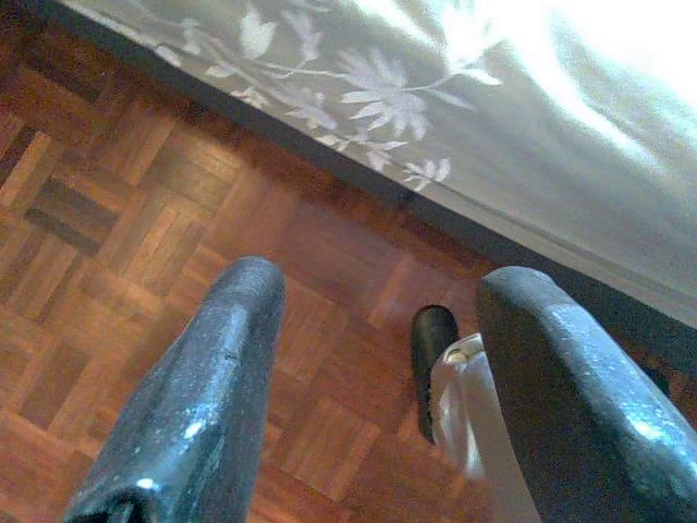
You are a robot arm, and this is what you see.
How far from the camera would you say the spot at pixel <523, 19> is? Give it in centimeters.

Somewhere near 26.4 cm.

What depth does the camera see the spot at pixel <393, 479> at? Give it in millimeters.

Roughly 679 mm from the viewpoint.

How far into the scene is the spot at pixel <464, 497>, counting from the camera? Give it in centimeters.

The depth is 67.9 cm.

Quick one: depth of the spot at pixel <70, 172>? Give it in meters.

The spot at pixel <70, 172> sits about 0.702 m away.

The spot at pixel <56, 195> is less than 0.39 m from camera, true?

nope

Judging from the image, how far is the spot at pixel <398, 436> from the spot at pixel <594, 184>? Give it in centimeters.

About 50.0 cm.

